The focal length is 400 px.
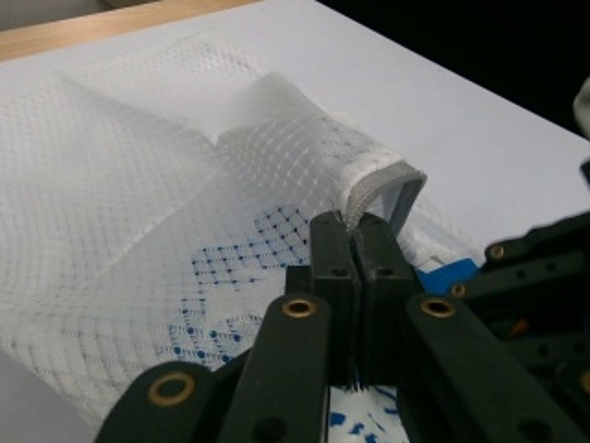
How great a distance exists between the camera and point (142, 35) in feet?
1.224

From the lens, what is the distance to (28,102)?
11.35 inches

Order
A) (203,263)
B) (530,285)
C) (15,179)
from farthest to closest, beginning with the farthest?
(15,179)
(203,263)
(530,285)

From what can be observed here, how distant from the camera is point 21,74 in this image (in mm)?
310

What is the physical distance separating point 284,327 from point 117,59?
346 millimetres

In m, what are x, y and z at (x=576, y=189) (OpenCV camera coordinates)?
(0.213, -0.025, 0.296)

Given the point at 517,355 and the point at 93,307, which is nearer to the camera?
the point at 517,355

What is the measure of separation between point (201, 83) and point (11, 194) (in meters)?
0.164

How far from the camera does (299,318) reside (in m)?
0.070

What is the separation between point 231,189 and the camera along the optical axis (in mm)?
242

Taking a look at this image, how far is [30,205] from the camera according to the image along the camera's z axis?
0.750 ft

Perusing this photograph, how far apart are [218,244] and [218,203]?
0.031 meters

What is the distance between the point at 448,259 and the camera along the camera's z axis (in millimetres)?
237

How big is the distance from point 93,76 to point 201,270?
0.211 metres

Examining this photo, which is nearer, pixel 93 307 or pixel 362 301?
pixel 362 301

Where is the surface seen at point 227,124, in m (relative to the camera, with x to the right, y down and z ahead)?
(-0.050, -0.072, 0.299)

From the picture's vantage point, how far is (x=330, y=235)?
9.9 centimetres

